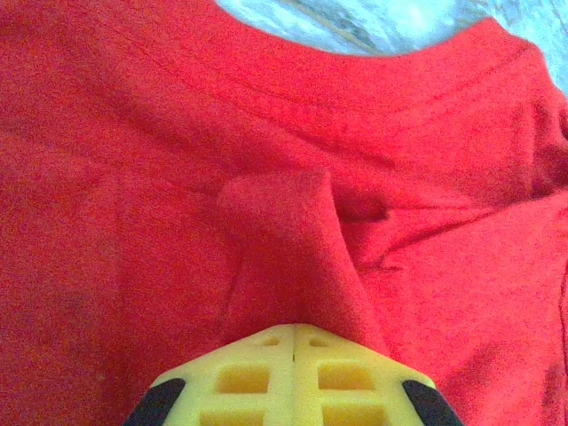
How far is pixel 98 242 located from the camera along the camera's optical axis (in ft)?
0.284

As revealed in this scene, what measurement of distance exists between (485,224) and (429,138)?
41 millimetres

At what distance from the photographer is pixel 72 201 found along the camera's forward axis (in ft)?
0.277

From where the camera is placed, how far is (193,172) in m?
0.098

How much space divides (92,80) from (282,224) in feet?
0.199

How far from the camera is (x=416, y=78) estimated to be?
0.135 meters

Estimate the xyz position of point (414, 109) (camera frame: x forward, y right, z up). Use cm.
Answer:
(13.2, 4.8, 4.0)

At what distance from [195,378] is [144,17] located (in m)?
0.091

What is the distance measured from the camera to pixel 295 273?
0.302 ft

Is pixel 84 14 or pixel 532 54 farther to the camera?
pixel 532 54

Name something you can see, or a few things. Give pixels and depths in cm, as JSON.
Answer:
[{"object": "red t-shirt", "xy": [177, 177], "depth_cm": 9.6}]

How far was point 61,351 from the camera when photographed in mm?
82

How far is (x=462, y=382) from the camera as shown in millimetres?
126

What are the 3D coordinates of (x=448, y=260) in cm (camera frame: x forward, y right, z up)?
(12.8, 5.9, -1.7)

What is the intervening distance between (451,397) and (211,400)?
10.2cm

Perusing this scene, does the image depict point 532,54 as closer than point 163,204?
No

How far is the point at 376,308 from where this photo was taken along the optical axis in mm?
111
